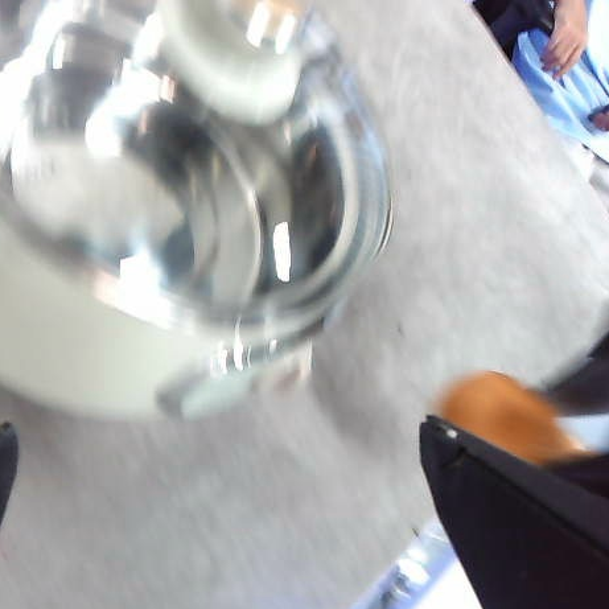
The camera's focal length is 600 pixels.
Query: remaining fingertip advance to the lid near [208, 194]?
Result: 29.2 centimeters
